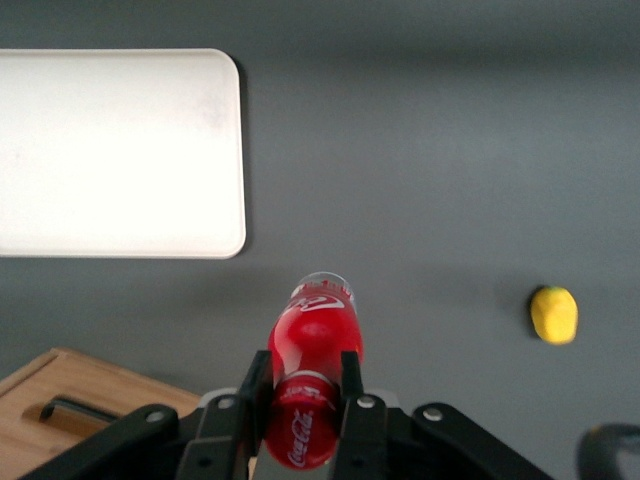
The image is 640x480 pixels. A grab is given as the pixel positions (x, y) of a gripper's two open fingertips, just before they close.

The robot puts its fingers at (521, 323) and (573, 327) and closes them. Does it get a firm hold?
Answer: Yes

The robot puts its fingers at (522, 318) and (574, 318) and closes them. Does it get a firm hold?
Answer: Yes

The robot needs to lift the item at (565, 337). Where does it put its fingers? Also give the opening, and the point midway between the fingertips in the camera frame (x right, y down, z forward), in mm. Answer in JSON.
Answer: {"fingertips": [[522, 303], [578, 311]], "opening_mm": 82, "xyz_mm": [316, 94, 535]}

